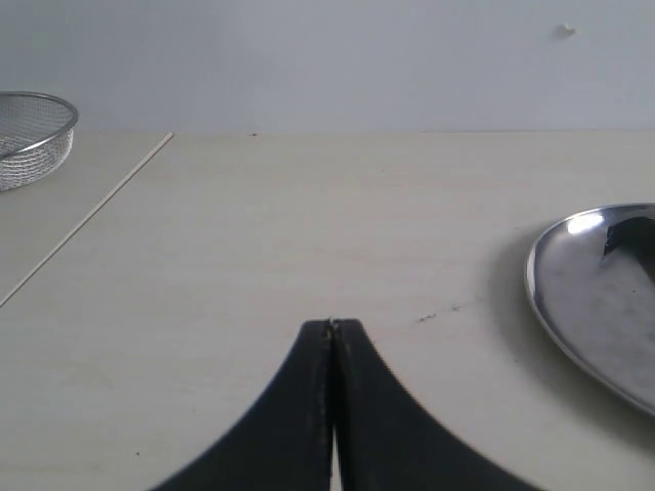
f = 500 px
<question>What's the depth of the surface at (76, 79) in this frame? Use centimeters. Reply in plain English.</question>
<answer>In this image, the depth of the surface at (76, 79) is roughly 69.2 centimeters.</answer>
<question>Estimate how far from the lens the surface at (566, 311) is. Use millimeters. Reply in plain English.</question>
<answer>The distance from the camera to the surface at (566, 311) is 370 millimeters.</answer>
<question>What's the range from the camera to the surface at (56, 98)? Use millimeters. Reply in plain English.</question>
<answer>Looking through the camera, the surface at (56, 98) is about 700 millimeters away.</answer>
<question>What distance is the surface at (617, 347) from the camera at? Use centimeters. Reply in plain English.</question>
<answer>From the lens, the surface at (617, 347) is about 34.1 centimeters away.</answer>
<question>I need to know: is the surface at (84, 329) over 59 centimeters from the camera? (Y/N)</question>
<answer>N.</answer>
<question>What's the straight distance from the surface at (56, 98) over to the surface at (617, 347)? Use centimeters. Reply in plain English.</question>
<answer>The direct distance between the surface at (56, 98) and the surface at (617, 347) works out to 71.7 centimeters.</answer>
